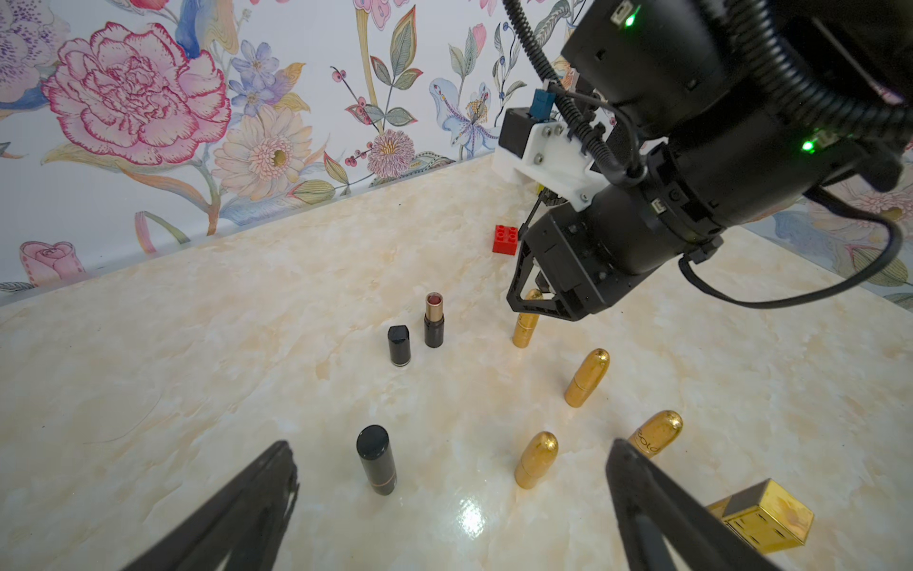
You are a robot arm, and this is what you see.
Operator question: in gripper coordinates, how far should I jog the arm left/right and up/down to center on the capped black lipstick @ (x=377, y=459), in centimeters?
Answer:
left: 4.6, down: 9.2
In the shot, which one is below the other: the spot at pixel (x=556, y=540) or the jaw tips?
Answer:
the spot at pixel (x=556, y=540)
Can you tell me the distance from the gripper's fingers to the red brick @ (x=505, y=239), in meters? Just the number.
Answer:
0.368
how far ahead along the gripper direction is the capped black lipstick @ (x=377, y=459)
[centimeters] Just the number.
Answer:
6.5
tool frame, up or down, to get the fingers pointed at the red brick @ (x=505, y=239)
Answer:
down
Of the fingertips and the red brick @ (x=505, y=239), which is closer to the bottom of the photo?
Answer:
the fingertips
